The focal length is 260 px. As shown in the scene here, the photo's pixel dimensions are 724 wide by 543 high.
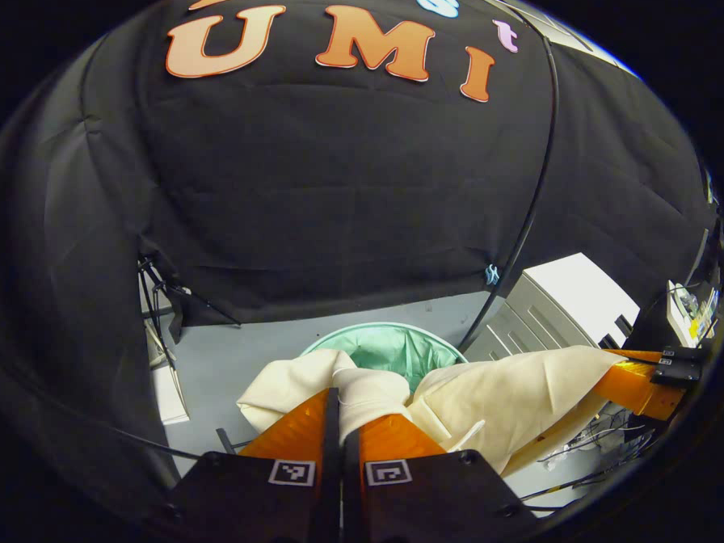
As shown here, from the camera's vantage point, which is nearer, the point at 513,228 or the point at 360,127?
the point at 360,127

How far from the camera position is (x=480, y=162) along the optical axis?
2.497ft

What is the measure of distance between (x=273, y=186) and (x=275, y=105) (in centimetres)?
26.5

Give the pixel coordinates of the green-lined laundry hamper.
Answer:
[393,348]

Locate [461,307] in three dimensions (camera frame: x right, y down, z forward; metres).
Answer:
(0.531, 0.212, 1.286)

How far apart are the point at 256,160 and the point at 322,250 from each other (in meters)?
0.407

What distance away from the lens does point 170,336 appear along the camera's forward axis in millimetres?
819

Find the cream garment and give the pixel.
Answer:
(511, 393)

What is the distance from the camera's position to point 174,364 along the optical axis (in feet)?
2.374

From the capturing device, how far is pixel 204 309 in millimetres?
852

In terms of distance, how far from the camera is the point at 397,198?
804 mm

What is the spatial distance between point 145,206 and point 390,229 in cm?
81.0

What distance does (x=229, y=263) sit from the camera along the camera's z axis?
787 millimetres

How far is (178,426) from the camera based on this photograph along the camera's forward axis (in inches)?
20.98

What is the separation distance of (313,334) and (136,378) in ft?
2.320

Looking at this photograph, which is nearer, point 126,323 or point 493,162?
point 126,323

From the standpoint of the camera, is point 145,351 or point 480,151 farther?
point 480,151

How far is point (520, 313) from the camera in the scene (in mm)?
665

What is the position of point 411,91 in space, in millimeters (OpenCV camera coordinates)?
(150, -559, 538)
